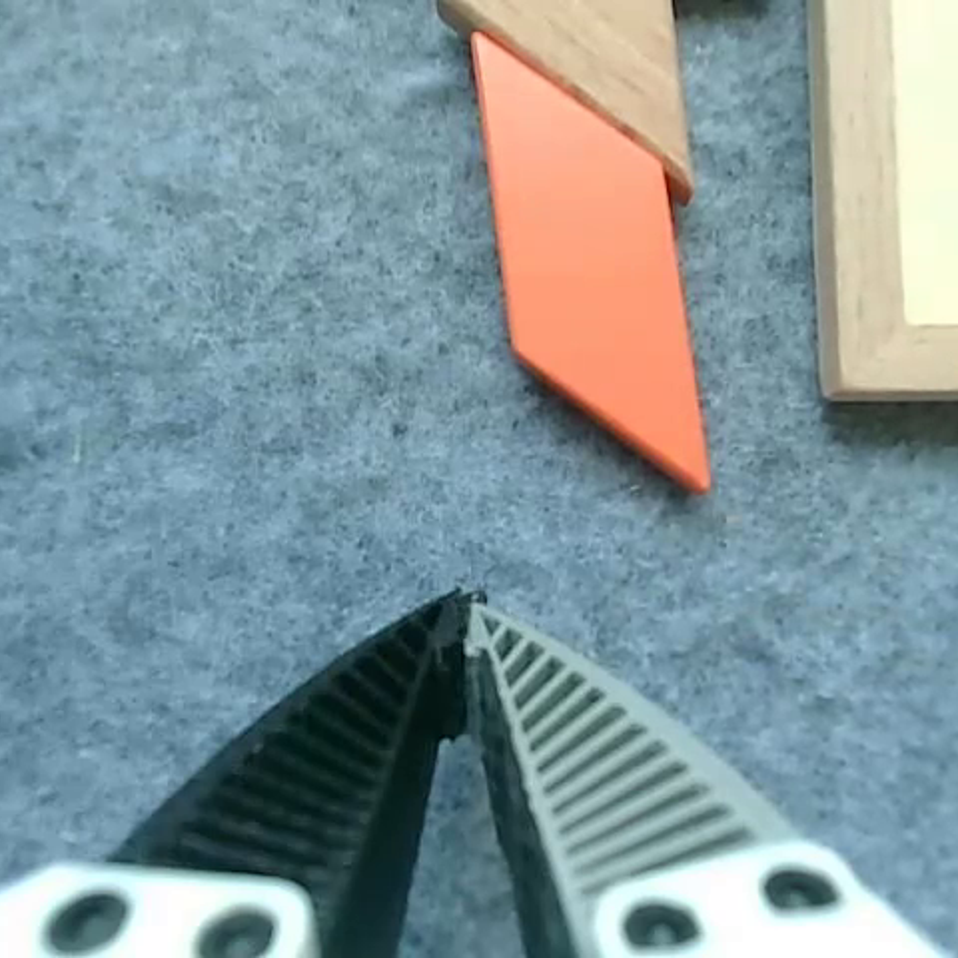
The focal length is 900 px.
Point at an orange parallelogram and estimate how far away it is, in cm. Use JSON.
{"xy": [591, 284], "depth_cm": 12.8}
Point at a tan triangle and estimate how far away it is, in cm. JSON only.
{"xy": [609, 50], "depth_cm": 13.1}
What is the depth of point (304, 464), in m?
0.136
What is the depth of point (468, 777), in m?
0.129
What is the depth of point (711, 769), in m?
0.091
